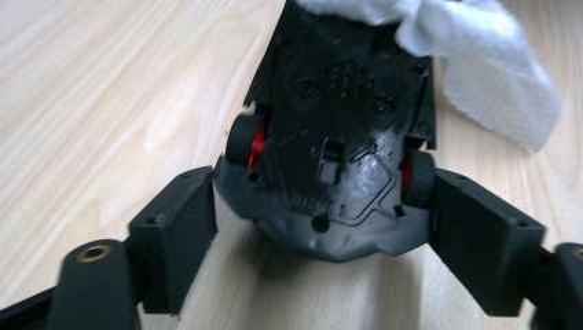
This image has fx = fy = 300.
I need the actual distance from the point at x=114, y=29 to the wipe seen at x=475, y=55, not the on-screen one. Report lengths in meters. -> 0.195
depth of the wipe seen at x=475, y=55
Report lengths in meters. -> 0.107
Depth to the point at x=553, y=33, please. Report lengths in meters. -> 0.176
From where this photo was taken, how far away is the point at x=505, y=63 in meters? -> 0.106
